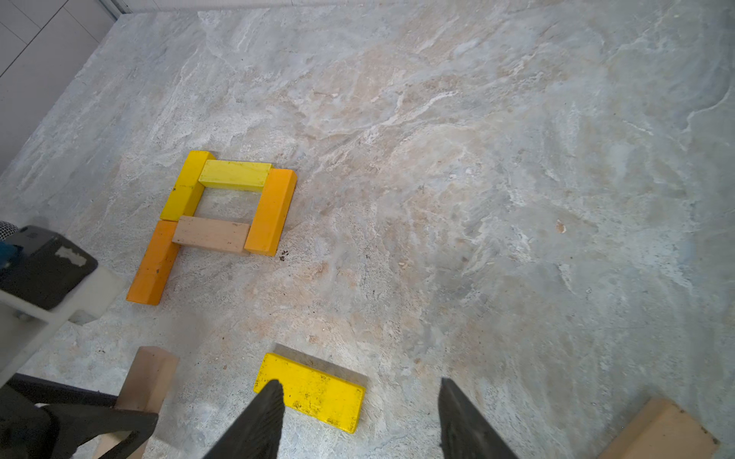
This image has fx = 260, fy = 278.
In this photo, of the yellow bar located at (241,176) and the yellow block located at (317,394), the more distant one is the yellow bar.
The real width of the yellow bar located at (241,176) is roughly 3.3 centimetres.
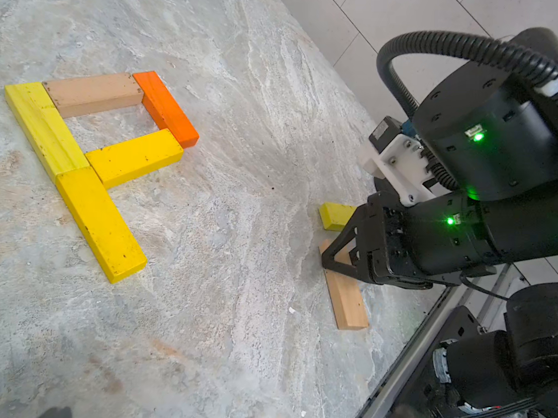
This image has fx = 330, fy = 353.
In this photo, of the yellow bar located at (122,161) and the orange block located at (159,101), the more distant one is the orange block.
The real width of the yellow building block located at (49,136) is roughly 3.1 centimetres.
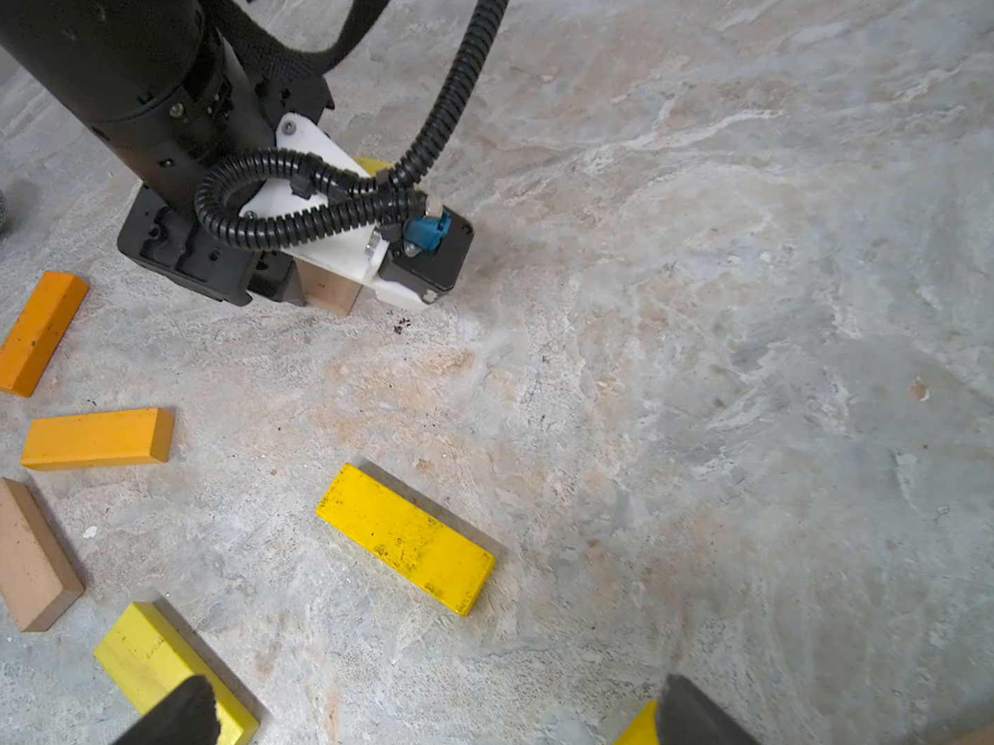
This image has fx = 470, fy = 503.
In this photo, of the yellow block located at (427,552) and the orange block located at (27,349), the more distant one is the orange block.
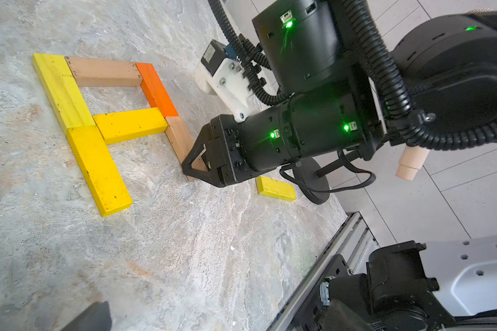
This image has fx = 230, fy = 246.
In this photo, of the orange block located at (156,95) and the yellow bar located at (124,126), the more distant one is the orange block.
